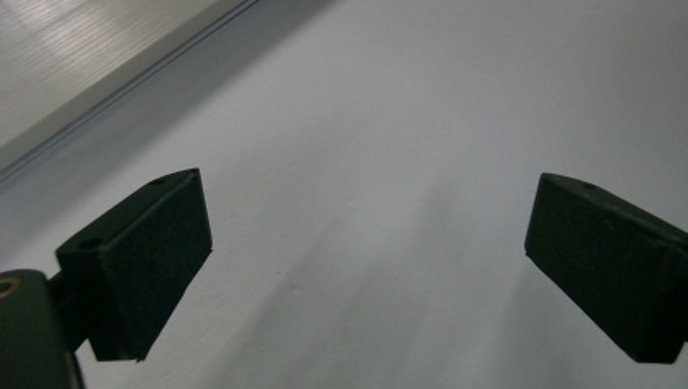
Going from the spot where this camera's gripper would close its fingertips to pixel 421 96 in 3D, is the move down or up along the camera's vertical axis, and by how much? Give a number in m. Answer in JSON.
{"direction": "up", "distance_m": 0.052}

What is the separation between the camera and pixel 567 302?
0.127 m

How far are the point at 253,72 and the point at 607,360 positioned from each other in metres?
0.200

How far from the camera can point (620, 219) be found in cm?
6.5

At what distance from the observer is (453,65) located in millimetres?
190

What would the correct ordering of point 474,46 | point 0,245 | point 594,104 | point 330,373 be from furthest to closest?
point 474,46, point 594,104, point 0,245, point 330,373

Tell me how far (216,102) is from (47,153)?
85mm

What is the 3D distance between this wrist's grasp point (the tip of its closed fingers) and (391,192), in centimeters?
4.3

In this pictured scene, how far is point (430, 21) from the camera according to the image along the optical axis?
20.9cm

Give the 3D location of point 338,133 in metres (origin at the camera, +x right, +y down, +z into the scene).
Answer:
(-0.003, -0.029, 0.170)

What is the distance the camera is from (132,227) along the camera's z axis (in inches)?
2.81

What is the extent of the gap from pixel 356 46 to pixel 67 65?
0.503ft

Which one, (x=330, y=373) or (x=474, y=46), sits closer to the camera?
(x=330, y=373)

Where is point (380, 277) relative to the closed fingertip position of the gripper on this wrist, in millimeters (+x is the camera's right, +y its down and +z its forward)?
(4, 30, 22)

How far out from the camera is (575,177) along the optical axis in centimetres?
15.2

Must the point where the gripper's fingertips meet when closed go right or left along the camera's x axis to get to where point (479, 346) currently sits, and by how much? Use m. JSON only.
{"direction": "right", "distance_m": 0.037}

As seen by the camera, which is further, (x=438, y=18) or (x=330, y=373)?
(x=438, y=18)

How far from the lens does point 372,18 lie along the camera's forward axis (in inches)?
8.39

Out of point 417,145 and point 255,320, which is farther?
point 417,145

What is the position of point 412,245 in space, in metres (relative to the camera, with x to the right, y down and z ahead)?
(0.027, 0.020, 0.140)

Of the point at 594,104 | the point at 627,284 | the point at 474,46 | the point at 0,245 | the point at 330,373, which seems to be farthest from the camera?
the point at 474,46

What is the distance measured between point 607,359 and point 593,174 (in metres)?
0.076

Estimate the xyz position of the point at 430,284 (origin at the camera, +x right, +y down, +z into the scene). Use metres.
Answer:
(0.032, 0.034, 0.132)

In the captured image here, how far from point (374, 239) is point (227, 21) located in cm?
16.7

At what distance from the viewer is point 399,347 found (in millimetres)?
121

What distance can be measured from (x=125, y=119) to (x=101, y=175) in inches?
1.37

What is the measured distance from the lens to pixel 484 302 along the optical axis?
0.419 ft
